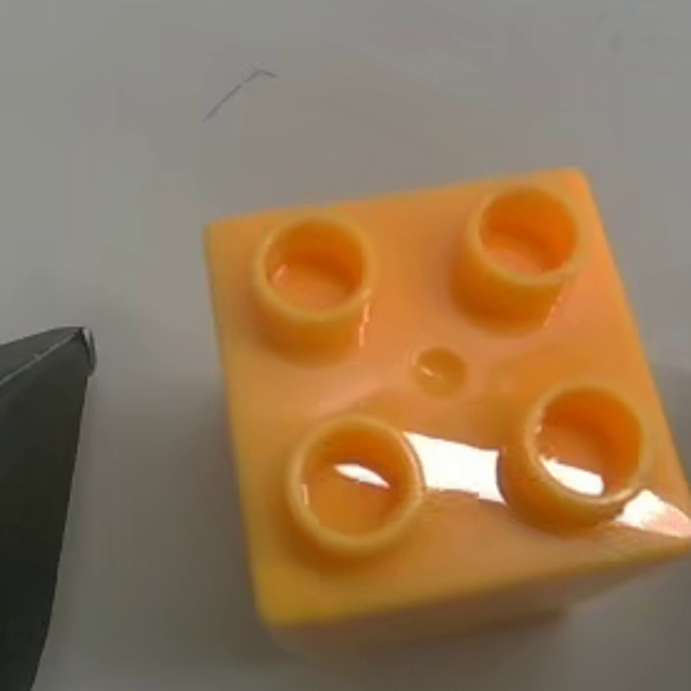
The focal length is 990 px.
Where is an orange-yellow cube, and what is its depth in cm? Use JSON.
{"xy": [437, 397], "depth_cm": 7.9}
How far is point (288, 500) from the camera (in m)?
0.072
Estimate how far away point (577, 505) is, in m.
0.072
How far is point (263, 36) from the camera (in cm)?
12.7
